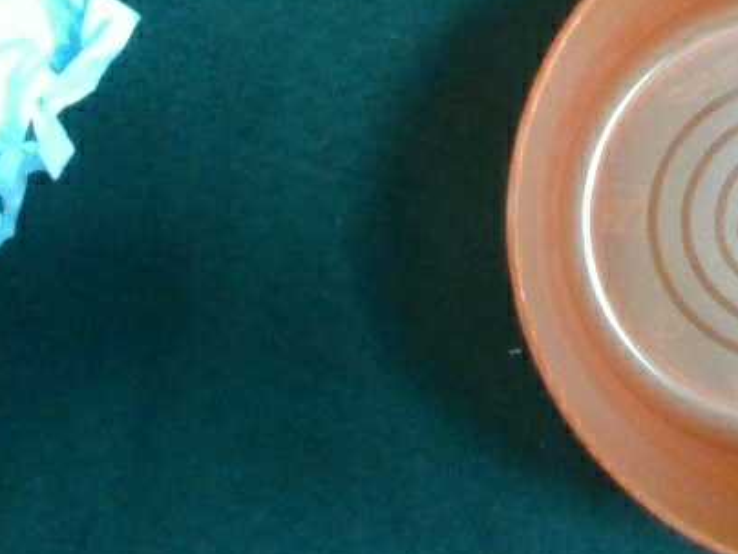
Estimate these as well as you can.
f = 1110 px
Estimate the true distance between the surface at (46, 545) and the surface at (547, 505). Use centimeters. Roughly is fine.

It's about 10 cm.

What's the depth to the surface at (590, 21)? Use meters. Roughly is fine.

The surface at (590, 21) sits about 0.18 m away.

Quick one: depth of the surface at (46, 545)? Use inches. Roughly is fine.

Its depth is about 9 in.

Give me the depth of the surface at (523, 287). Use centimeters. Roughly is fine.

The surface at (523, 287) sits about 18 cm away.

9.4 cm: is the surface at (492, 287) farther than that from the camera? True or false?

True

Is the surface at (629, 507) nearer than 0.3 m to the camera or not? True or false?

True

